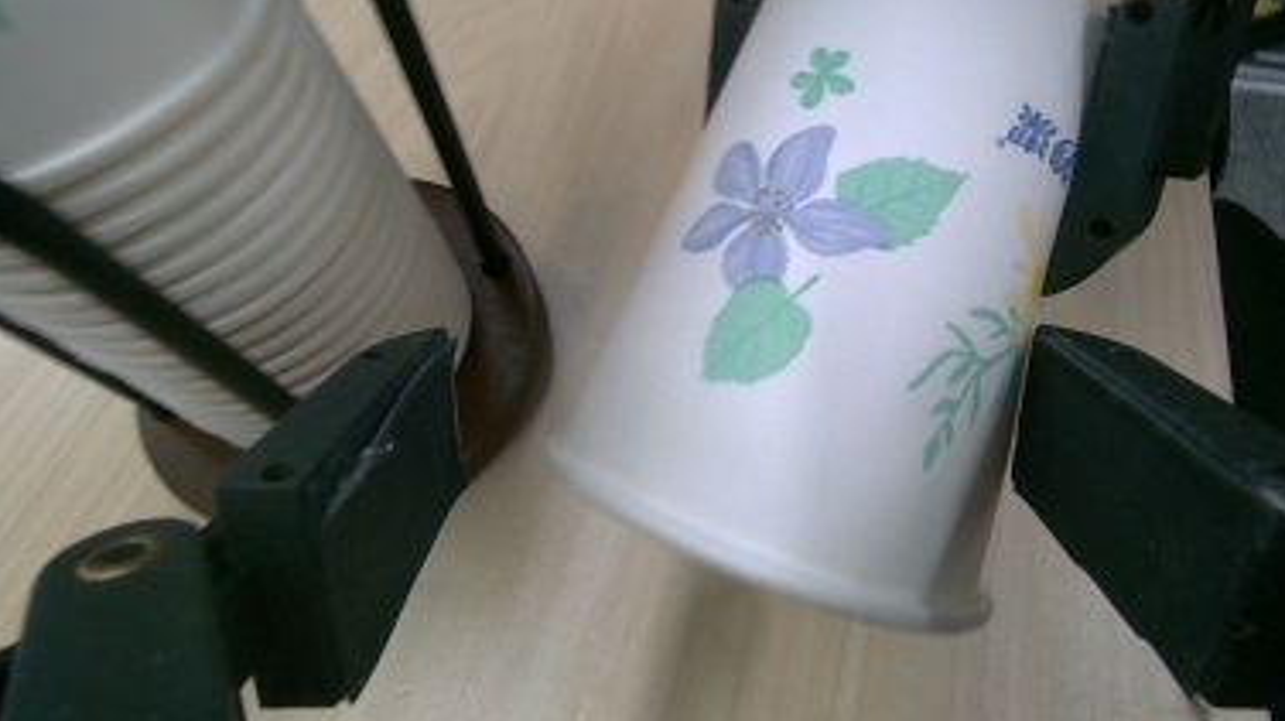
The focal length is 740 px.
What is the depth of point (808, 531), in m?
0.08
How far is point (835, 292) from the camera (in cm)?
8.7
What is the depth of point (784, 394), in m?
0.09
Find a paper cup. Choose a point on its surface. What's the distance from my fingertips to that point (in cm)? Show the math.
Where the fingertips would meet: pixel (726, 370), depth ≈ 11.4 cm
Paper cup: pixel (787, 432), depth ≈ 8.5 cm
Ahead = object depth - fingertip depth = 8.5 - 11.4 = -2.9 cm
Right of the fingertips ≈ 0.5 cm
Down from the fingertips ≈ 0.5 cm
Distance = √(ahead² + right² + down²) = √((-2.9)² + 0.5² + 0.5²) = 3.0 cm
